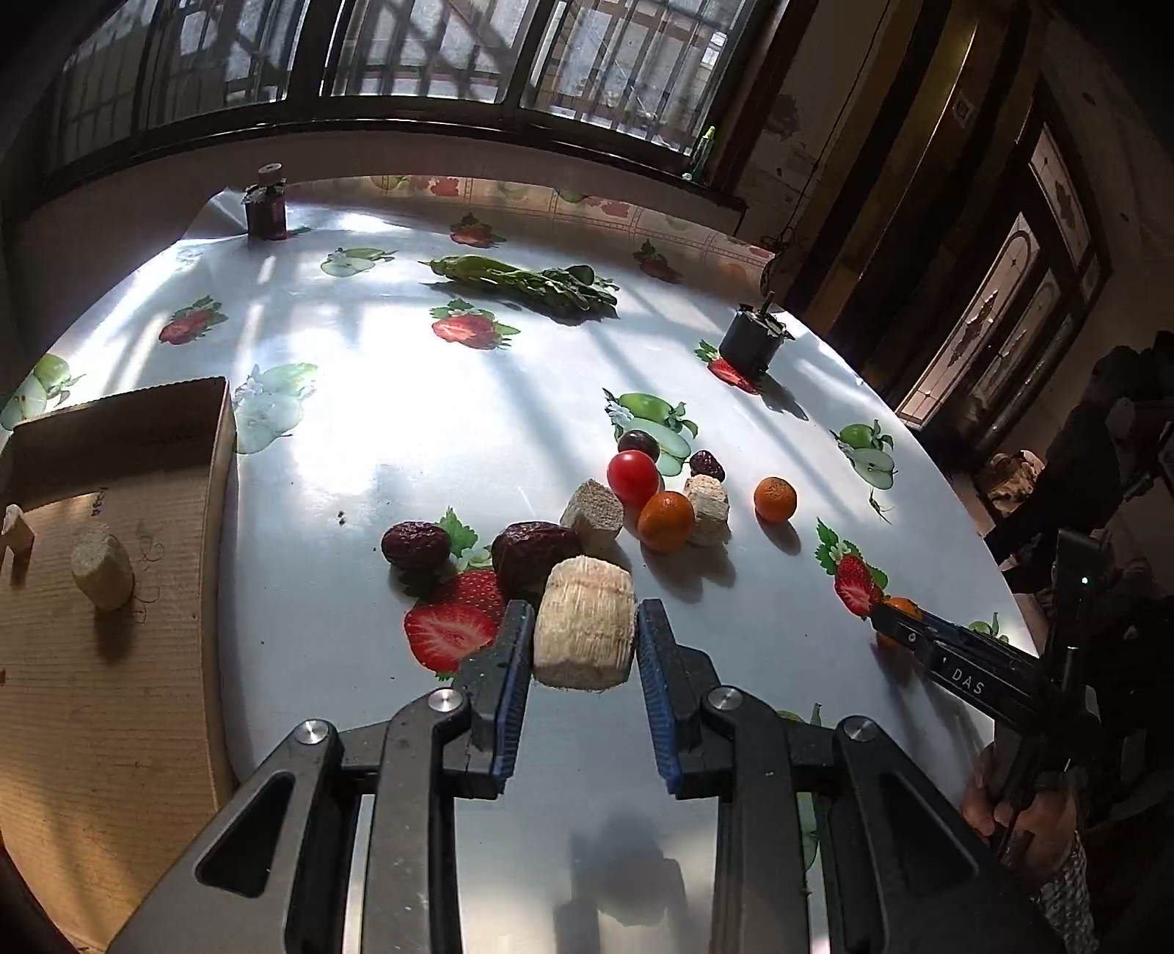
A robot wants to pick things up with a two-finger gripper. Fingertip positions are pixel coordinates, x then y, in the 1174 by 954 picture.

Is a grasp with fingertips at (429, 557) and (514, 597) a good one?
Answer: No

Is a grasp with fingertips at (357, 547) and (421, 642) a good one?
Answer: No

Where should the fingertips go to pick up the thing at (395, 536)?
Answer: [[416, 520], [416, 592]]

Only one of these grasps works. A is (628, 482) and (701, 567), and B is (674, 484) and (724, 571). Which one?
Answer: B

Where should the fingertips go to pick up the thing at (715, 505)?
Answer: [[667, 589], [688, 482]]

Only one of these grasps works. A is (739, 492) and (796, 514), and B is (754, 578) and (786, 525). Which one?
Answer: A

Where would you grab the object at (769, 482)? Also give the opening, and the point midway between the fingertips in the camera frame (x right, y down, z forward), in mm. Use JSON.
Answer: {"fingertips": [[742, 478], [787, 540]], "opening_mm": 55, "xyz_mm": [121, 10, 289]}

